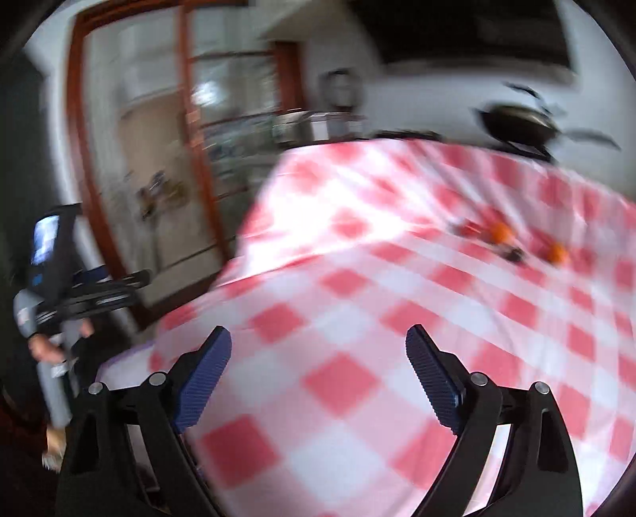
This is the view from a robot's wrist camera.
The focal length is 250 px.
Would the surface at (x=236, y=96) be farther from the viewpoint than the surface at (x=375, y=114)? yep
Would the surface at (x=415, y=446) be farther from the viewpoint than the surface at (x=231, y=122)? nope
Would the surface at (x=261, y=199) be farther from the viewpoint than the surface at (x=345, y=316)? yep
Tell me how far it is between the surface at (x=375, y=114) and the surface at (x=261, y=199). 107.8 centimeters
